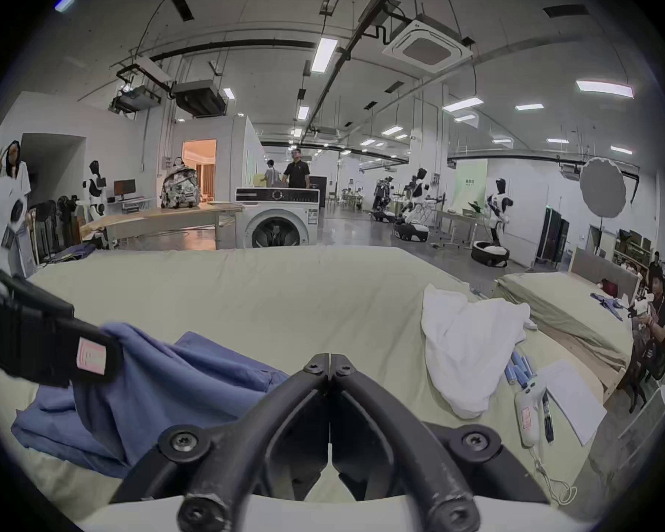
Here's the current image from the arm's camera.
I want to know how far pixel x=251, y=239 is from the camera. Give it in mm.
1411
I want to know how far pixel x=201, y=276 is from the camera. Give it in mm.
580
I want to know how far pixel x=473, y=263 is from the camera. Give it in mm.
3153
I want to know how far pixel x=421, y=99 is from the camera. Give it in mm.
4965
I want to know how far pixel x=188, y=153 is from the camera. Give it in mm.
4932
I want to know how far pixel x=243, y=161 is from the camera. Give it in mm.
5459
